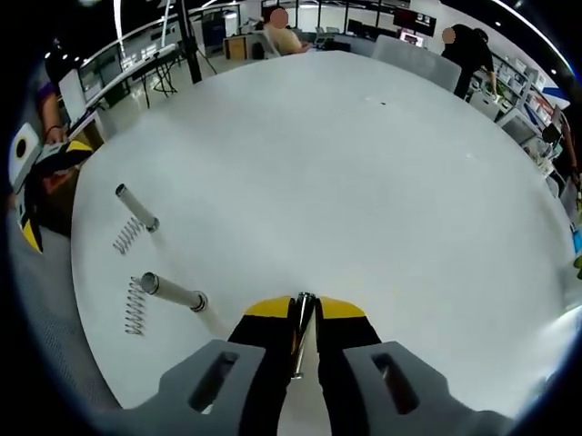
depth at pixel 194,273 (cm) = 13.1
real distance pixel 205,227 to pixel 313,312 (cm) = 11.3
distance camera to pixel 390,325 (cm) = 11.0
sensor-to-pixel 205,227 distance (cm) = 15.5
